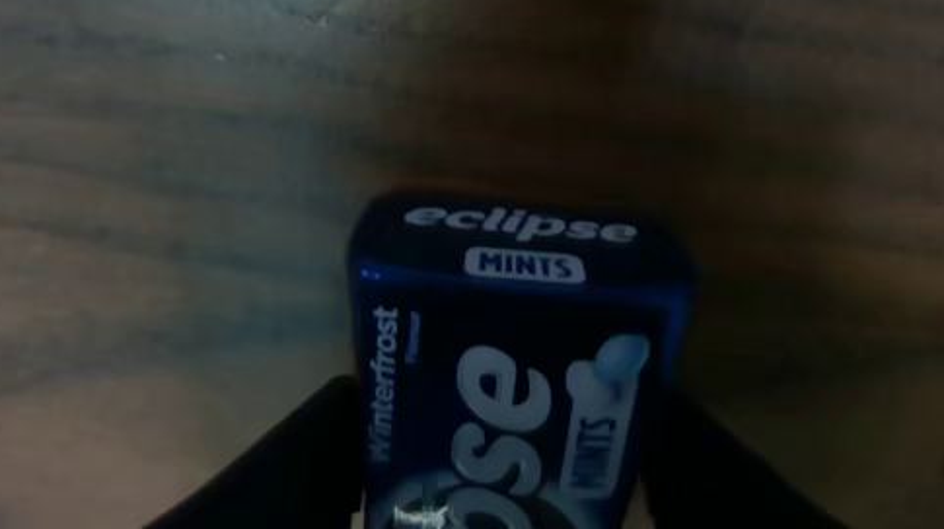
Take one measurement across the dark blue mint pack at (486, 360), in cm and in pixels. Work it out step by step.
Real size ≈ 3.5 cm
Edge pixels: (359, 360), (672, 360)
Apparent size = 672 - 359 = 313 px
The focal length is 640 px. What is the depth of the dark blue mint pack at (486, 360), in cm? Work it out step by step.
Distance = focal length · real size / apparent size = 640 · 3.5 / 313 = 7.2 cm
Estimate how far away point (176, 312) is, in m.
0.10
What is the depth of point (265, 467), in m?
0.06
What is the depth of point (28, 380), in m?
0.10
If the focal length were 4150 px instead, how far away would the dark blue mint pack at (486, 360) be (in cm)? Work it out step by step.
Distance = focal length · real size / apparent size = 4150 · 3.5 / 313 = 46.4 cm
